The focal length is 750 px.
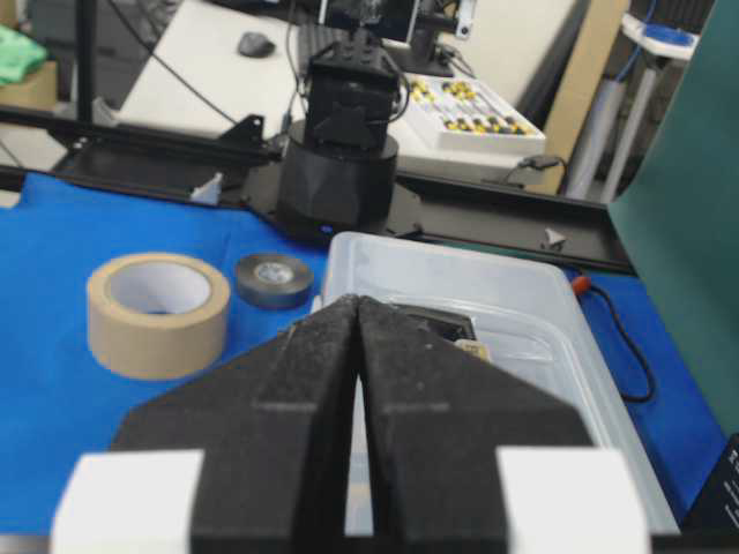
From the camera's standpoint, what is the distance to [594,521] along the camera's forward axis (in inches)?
3.05

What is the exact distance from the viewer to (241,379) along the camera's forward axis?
0.334 ft

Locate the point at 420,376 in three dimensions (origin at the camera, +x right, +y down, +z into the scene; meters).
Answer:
(0.008, 0.012, 0.103)

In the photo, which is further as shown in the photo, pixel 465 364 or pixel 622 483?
pixel 465 364

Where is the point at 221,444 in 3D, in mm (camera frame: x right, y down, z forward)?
(-16, 17, 82)

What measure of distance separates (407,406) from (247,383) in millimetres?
24

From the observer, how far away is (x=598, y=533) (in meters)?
0.08

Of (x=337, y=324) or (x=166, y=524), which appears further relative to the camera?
(x=337, y=324)

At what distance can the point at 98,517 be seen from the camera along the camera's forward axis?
0.08 meters

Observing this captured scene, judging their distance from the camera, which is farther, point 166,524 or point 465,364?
point 465,364

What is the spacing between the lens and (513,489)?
0.255ft

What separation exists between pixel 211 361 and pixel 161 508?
0.48m

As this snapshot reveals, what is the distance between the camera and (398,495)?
75mm

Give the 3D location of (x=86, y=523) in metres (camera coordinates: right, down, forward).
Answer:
(-0.029, 0.024, 0.077)

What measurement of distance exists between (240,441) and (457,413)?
25mm

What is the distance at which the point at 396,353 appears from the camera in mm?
114

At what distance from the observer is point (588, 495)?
0.255ft

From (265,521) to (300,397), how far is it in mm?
22

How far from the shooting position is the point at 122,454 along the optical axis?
0.08 m

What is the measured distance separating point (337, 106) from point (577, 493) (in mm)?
612

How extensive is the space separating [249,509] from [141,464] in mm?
13
